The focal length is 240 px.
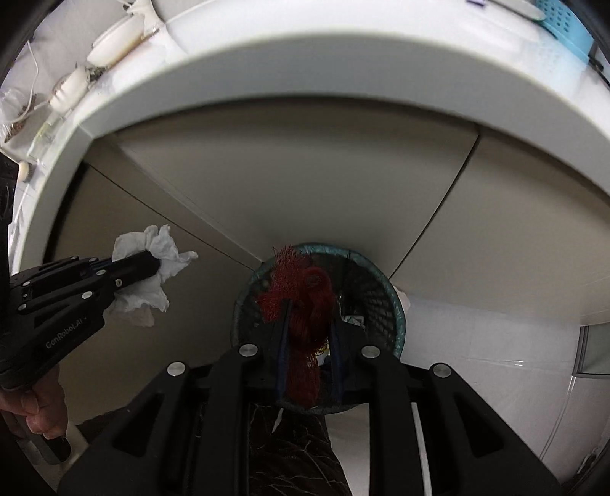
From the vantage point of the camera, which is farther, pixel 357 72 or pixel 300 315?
pixel 300 315

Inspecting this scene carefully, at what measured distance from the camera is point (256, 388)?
63 mm

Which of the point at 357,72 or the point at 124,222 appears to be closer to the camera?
the point at 357,72

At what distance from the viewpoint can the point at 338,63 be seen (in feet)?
0.276

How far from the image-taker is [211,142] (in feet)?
0.666

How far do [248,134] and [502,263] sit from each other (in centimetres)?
36.5

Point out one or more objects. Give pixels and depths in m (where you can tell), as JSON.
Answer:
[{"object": "tissue", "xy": [153, 290], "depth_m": 0.135}, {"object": "bin", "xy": [351, 321]}, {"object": "red mesh net bag", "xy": [305, 298]}]

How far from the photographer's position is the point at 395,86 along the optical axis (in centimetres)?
8.6

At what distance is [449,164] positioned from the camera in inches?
5.77

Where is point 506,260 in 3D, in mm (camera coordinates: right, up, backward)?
(277, -16, -246)

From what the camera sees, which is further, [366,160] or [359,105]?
[366,160]

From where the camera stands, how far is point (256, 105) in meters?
0.146

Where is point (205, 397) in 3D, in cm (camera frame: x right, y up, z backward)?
(-3.4, -4.9, -6.1)

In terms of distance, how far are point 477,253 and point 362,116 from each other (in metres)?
0.253

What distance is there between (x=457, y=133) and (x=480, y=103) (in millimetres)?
46

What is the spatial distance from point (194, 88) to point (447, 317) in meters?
0.935

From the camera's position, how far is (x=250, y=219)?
1.348 ft

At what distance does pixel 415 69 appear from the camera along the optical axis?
0.074 metres
